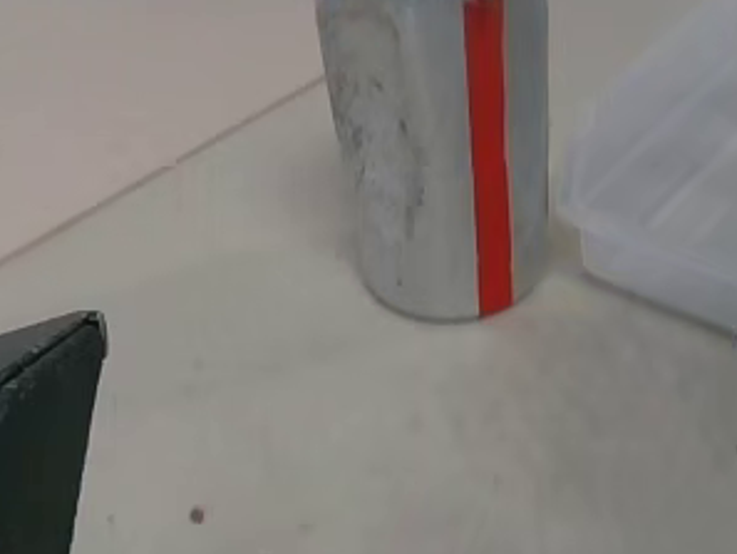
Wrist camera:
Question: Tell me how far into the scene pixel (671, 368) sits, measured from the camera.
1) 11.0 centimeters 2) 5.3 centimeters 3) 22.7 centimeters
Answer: 3

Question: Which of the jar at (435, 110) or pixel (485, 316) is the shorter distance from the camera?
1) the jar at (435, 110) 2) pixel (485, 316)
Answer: 1

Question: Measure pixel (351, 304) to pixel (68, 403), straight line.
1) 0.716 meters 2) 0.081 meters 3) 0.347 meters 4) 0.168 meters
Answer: 4

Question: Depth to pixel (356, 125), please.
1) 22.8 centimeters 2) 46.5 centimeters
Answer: 1

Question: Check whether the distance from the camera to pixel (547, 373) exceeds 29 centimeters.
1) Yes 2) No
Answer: 2

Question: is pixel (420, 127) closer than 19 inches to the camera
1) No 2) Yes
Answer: 2

